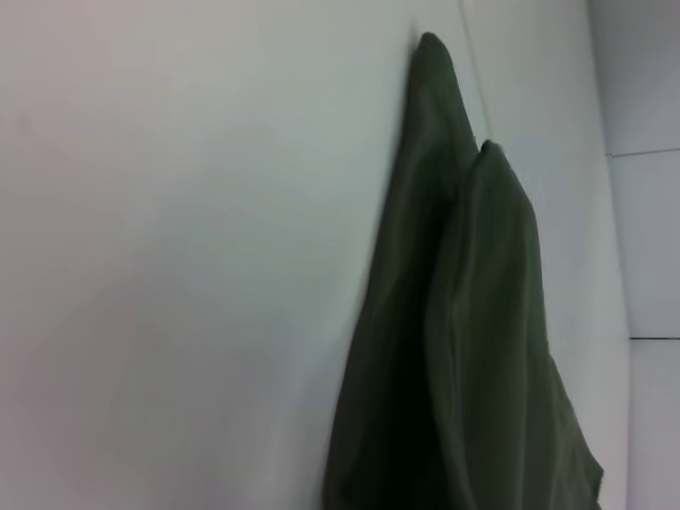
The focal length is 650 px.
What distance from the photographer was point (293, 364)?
167 millimetres

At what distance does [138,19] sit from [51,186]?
40 millimetres

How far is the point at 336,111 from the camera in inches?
7.68

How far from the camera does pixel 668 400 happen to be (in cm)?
108.2

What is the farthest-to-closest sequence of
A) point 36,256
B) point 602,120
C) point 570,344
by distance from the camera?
point 602,120 > point 570,344 > point 36,256

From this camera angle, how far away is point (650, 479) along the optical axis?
1.00 m

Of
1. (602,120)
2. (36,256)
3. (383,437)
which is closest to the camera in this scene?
(36,256)

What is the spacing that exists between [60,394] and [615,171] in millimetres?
1006

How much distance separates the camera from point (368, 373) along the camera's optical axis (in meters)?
0.20

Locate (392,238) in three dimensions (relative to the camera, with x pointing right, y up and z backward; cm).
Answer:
(2.1, 0.7, -22.3)

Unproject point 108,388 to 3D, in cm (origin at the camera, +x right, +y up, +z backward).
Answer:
(-3.9, -2.2, -11.3)

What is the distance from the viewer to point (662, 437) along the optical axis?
3.416ft

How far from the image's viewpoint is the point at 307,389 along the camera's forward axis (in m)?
0.17

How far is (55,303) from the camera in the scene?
0.342ft

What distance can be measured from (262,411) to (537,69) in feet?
1.39

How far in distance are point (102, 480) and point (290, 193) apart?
0.279 ft

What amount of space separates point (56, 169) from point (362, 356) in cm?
11.8

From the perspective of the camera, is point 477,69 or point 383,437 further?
point 477,69

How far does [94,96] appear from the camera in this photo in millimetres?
113

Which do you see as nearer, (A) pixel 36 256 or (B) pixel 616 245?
(A) pixel 36 256

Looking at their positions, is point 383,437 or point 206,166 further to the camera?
point 383,437

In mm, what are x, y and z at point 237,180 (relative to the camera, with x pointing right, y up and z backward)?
(-22, 18, -149)

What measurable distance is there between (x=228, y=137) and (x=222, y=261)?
0.03 meters
